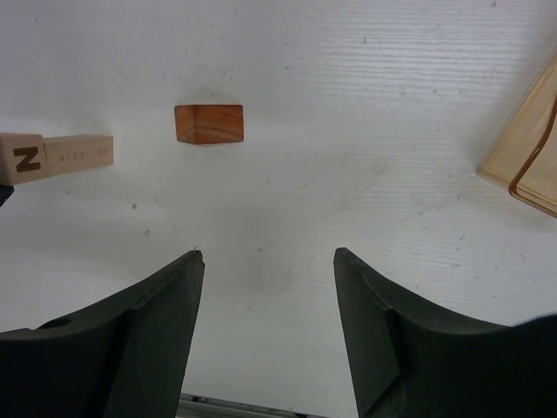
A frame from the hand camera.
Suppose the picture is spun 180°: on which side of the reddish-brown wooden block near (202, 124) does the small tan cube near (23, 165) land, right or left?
Right
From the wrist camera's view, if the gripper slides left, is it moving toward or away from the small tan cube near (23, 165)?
Toward
